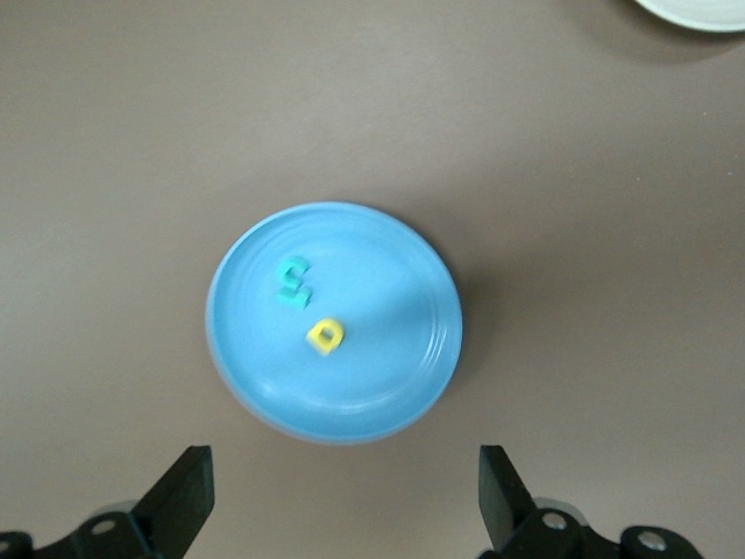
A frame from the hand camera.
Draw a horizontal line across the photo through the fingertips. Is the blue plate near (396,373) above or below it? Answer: above
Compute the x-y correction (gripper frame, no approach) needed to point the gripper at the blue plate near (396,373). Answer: right by 2.7 cm / down by 3.0 cm
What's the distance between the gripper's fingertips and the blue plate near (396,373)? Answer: approx 21.3 cm
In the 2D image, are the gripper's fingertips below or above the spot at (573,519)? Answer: above
